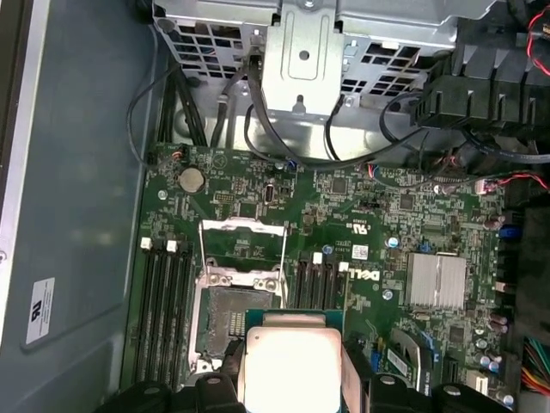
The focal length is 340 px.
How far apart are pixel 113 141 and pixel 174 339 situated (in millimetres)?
160

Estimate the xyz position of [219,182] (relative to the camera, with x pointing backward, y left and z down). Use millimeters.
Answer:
(-287, 46, -24)

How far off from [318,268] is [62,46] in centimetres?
21.7

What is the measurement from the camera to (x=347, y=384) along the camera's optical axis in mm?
135

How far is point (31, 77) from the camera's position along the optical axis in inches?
5.35

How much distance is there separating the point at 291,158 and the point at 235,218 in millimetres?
65

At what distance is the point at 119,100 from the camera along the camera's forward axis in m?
0.230

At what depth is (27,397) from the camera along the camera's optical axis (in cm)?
16.7

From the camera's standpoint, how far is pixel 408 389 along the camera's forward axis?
0.108m

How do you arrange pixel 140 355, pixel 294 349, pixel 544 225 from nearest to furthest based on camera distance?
pixel 294 349, pixel 544 225, pixel 140 355

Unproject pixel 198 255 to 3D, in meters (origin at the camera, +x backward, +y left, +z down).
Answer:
(-0.283, 0.062, 0.037)

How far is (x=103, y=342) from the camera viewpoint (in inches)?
9.70

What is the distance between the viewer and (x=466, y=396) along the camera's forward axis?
0.328 feet

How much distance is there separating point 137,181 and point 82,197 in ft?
0.277

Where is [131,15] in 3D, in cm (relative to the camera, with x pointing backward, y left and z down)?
(-23.2, 9.8, -13.4)

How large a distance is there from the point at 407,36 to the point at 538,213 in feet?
0.530

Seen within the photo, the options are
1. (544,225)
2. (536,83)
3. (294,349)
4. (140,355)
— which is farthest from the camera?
(140,355)

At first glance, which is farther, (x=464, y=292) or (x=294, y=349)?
(x=464, y=292)

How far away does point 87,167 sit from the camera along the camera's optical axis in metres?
0.195

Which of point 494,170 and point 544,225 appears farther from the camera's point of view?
point 494,170

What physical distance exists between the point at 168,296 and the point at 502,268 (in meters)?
0.277

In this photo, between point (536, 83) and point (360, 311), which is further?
point (360, 311)

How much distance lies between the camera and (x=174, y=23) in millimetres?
219
